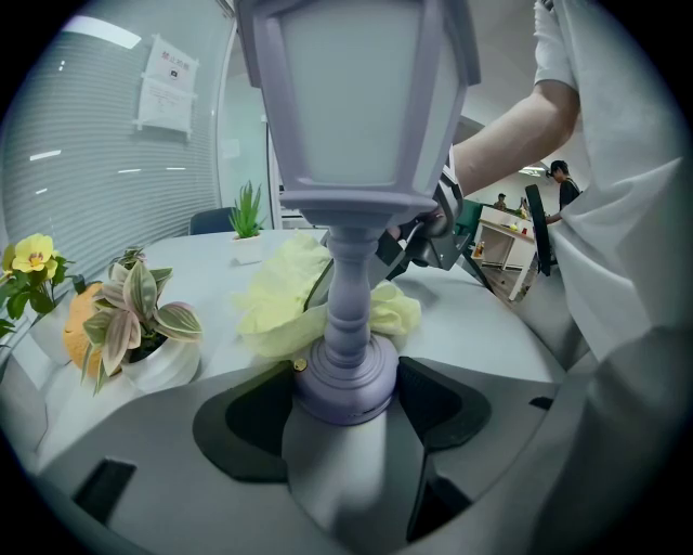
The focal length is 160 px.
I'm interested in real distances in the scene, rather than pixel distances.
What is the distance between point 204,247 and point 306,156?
486mm

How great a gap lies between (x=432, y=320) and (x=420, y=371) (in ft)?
0.373

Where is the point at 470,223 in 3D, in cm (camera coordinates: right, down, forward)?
(189.1, -84.3, 206.9)

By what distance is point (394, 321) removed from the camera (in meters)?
0.111

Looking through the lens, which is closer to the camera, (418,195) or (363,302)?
(418,195)

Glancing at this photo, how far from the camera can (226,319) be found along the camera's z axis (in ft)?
0.476

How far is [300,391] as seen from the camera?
94 millimetres

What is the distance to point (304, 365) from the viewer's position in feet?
0.305

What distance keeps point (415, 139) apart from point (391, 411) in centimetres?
12.6

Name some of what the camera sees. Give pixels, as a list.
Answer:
- cloth (276,299)

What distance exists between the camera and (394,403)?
0.311 ft

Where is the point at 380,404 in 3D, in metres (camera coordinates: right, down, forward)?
(0.019, 0.071, 0.077)

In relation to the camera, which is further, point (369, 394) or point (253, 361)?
point (253, 361)

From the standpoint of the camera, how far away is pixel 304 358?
0.304 ft

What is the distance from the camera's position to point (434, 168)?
0.119ft

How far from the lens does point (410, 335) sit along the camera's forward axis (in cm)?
14.3

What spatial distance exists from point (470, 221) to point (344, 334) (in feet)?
9.458

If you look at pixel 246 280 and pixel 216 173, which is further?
pixel 216 173
